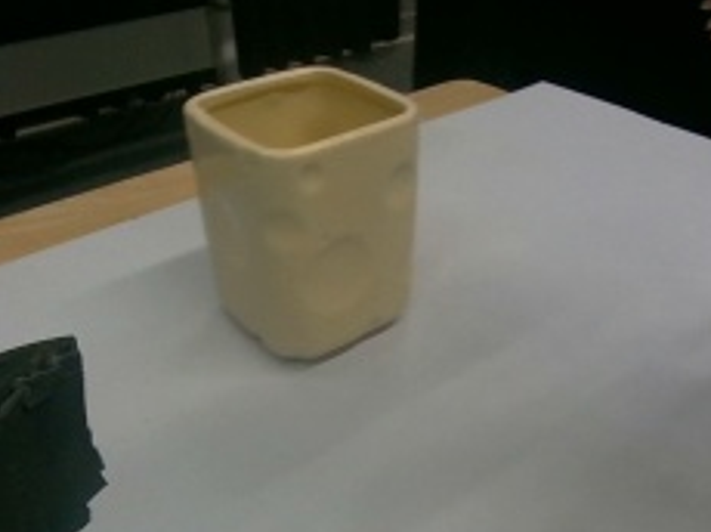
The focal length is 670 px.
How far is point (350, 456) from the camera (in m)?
0.282
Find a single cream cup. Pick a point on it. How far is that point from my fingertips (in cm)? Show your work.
Where the fingertips would meet: at (412, 385), depth ≈ 11.4 cm
Single cream cup: at (310, 205), depth ≈ 26.6 cm
Forward = object depth − fingertip depth = 26.6 − 11.4 = 15.2 cm
Right of the fingertips ≈ -2.7 cm
Down from the fingertips ≈ -6.1 cm
Distance = √(forward² + right² + down²) = √(15.2² + (-2.7)² + (-6.1)²) = 16.6 cm
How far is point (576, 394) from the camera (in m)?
0.309
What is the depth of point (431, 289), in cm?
37.3
